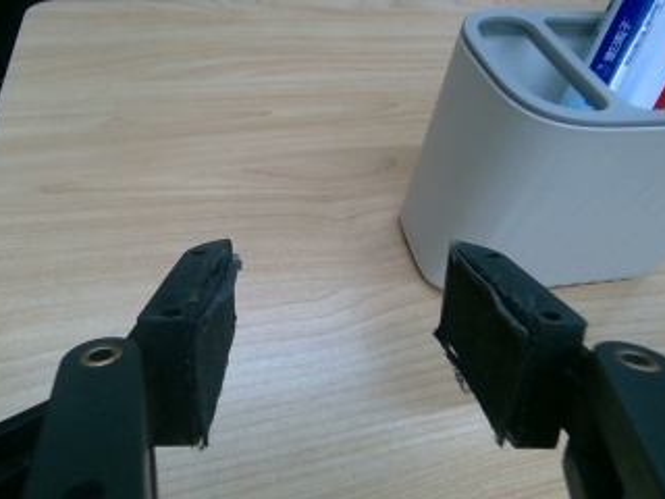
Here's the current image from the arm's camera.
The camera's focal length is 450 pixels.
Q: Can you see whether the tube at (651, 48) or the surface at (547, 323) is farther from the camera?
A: The tube at (651, 48).
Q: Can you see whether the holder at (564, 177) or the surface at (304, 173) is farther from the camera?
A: The surface at (304, 173).
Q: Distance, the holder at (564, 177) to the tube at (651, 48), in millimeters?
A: Approximately 73 millimeters.
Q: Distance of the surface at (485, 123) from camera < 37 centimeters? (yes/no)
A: Yes.
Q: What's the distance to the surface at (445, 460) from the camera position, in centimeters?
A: Approximately 19 centimeters.
